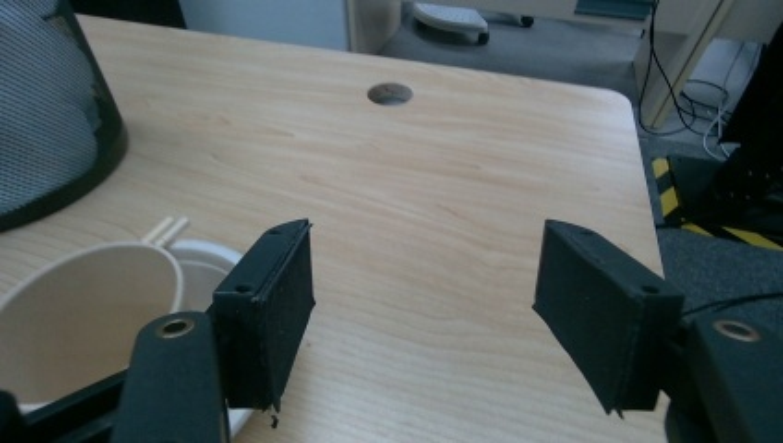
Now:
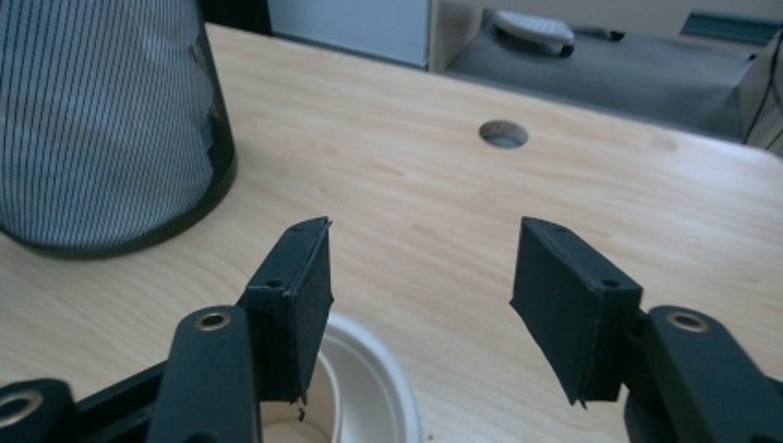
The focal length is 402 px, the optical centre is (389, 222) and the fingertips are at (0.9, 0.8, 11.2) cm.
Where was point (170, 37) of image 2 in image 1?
[22, 3]
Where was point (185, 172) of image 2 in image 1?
[64, 145]
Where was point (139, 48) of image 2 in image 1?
out of view
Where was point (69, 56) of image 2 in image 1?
out of view
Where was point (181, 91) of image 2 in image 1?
[47, 62]
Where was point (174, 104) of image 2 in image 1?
[41, 75]
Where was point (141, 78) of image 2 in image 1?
out of view
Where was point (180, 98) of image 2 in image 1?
[47, 70]
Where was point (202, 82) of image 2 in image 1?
[73, 56]
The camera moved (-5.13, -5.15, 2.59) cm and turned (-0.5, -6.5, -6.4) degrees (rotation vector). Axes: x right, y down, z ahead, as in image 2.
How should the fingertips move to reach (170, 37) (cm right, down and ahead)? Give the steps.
Match in image 1: (22, 3)
Lens distortion: small
Without the rotation = (22, 3) rotated by (0.5, 6.5, 6.4) degrees = (120, -17)
Disparity in y = -17 - 37 = -54 px
Pixels from centre = -17 - 222 = -239 px
Depth = (focal length × move down - pixels from centre × move ahead) / disparity = (402 × (-5.15) - (-239) × 2.59) / (-54) = (-2070.3 - (-619.01)) / (-54) = -1451.29 / (-54) = 26.9 cm
Right of the camera ≈ -14.8 cm
Down from the camera ≈ -12.5 cm
Offset = (right, down, depth) - fingertips = (-14.8, -12.5, 26.9) - (0.9, 0.8, 11.2) = (-15.7, -13.3, 15.7) cm
Is that point where the fingertips would close? no
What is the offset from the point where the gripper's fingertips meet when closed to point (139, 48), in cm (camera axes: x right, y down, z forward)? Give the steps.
Match in image 1: out of view, so can't triangulate
Depth ≈ 24.4 cm
Right of the camera ≈ -15.4 cm
Down from the camera ≈ -10.7 cm
Offset = (right, down, depth) - fingertips = (-15.4, -10.7, 24.4) - (0.9, 0.8, 11.2) = (-16.3, -11.5, 13.2) cm
Is that point where the fingertips would close? no
